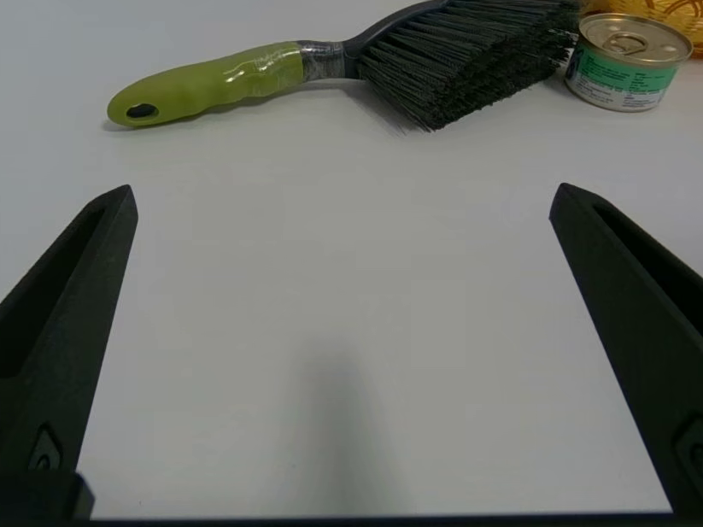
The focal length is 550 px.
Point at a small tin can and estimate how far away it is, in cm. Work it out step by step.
Position in the image: (629, 54)
Opposite edges: (575, 49), (673, 76)
Apparent span = sqrt((673 - 575)^2 + (76 - 49)^2) = 102 px
Real span: about 5.8 cm
Distance = focal length * real span / apparent span = 550 * 5.8 / 102 = 31.3 cm
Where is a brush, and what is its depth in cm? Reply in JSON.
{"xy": [470, 45], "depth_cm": 30.4}
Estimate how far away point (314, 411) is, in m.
0.190
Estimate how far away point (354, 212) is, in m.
0.267
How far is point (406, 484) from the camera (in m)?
0.172
